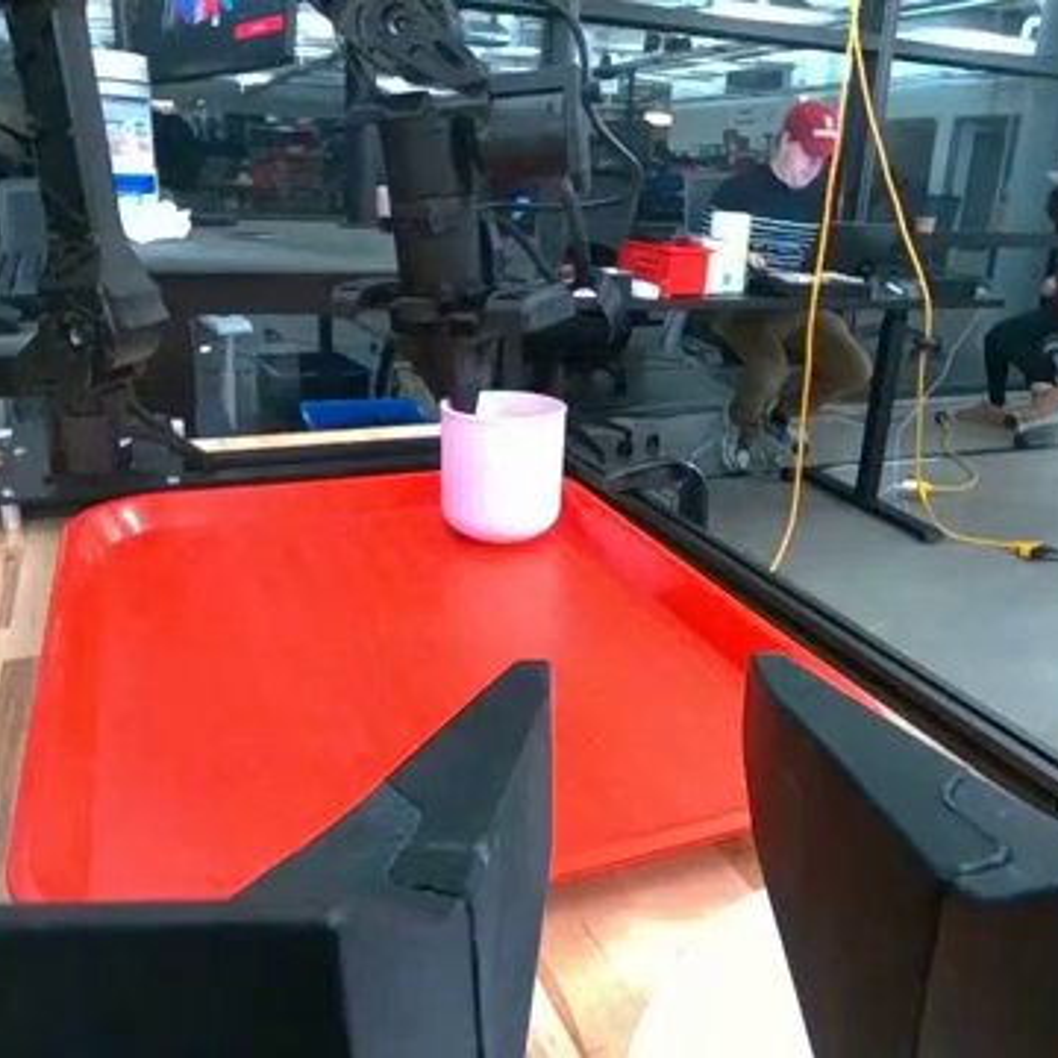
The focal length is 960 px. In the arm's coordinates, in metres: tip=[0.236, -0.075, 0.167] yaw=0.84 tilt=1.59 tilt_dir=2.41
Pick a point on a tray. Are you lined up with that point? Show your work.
Tray: pixel (330, 648)
Spot straight below the gripper: below the image
Error right in the image ≈ -0.125 m
Error up in the image ≈ 0.360 m
Image right, in the arm's axes = (cos(yaw), sin(yaw)) = (cos(0.84), sin(0.84)) = (0.667, 0.745)
Image up, in the arm's axes = (-sin(yaw), cos(yaw)) = (-0.745, 0.667)
Move = error right · image right + error up · image up = -0.125 · (0.667, 0.745) + 0.360 · (-0.745, 0.667) = (-0.352, 0.147) m
New position = tip + move = (0.236, -0.075) + (-0.352, 0.147) = (-0.116, 0.072) m
Distance to move = √((-0.352)² + 0.147²) = 0.381 m
Lined up (within 0.02 m)? 0.381 ≥ 0.02, so no
